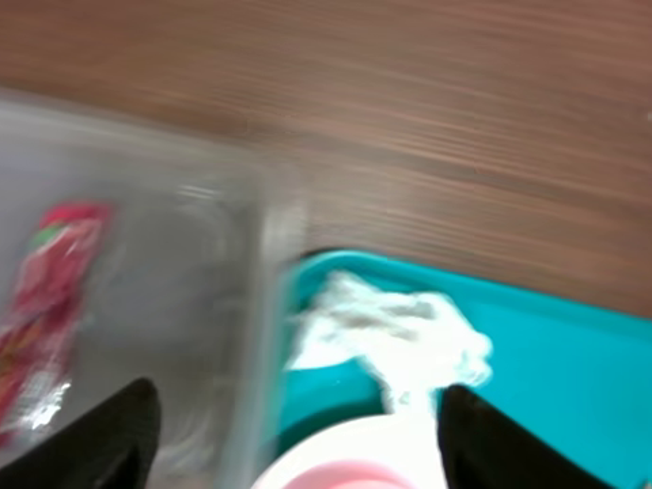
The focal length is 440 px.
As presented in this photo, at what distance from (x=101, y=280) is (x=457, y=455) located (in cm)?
21.9

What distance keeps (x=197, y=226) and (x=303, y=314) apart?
0.08 m

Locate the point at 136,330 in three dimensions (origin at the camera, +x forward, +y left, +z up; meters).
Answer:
(0.246, 0.109, -0.049)

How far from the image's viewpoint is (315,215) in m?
0.26

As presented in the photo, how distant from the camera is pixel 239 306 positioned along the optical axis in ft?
0.84

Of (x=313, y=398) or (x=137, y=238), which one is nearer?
(x=137, y=238)

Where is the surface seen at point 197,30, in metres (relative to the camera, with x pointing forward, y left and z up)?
(0.247, 0.073, 0.122)

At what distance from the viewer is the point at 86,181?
23.9cm

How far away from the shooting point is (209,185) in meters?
0.25

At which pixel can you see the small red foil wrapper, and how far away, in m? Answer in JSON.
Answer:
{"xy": [15, 338], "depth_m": 0.232}

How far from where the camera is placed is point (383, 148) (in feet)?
0.88

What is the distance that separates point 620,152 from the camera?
297 millimetres

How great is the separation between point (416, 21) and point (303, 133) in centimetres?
9.8

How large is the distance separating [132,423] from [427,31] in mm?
269

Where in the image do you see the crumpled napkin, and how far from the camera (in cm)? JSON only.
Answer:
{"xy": [394, 333], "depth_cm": 25.3}

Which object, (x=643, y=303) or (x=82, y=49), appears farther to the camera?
(x=643, y=303)

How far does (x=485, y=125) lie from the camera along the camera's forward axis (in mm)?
280

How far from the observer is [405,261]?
273 mm
